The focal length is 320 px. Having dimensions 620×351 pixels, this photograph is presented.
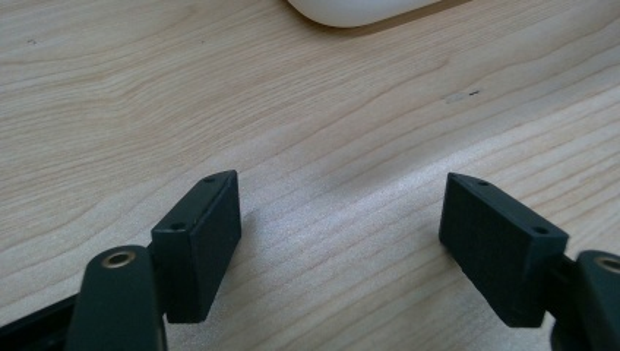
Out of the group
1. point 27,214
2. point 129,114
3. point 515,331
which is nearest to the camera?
point 515,331

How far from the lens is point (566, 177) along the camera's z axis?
4.62 inches

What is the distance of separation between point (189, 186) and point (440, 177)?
9.3 cm

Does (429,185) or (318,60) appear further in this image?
(318,60)

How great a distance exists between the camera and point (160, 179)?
11.8cm

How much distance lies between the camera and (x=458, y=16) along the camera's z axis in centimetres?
16.4

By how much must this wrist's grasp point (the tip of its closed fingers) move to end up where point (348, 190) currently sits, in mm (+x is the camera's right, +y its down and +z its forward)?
(4, -2, 2)

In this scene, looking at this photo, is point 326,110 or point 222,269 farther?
point 326,110

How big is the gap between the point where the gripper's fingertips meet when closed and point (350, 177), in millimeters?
10

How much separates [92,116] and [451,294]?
0.152 m

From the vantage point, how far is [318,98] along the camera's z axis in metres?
0.137

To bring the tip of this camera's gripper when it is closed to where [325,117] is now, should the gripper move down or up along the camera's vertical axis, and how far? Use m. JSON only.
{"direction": "up", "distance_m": 0.031}

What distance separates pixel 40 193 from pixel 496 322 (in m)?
0.159

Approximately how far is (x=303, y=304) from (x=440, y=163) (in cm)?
7.2

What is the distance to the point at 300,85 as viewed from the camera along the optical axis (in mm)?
140

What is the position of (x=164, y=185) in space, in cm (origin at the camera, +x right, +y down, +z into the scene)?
(-5.4, 0.3, 11.6)

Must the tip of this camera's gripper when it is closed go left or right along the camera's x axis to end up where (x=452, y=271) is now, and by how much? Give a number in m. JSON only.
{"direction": "right", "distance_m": 0.036}

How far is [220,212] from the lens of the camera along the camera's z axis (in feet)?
0.253

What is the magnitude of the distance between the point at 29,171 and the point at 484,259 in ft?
0.508

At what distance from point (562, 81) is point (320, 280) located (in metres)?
0.139

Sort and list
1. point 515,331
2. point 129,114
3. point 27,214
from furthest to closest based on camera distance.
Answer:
1. point 129,114
2. point 27,214
3. point 515,331

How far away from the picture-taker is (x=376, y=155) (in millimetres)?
123

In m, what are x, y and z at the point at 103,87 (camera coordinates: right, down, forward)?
(-0.092, -0.039, 0.140)

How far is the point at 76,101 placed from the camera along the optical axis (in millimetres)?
136

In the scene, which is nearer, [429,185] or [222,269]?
[222,269]

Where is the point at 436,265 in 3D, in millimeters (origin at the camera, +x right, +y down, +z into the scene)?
(41, 29, 102)

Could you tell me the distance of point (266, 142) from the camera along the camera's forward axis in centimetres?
12.6
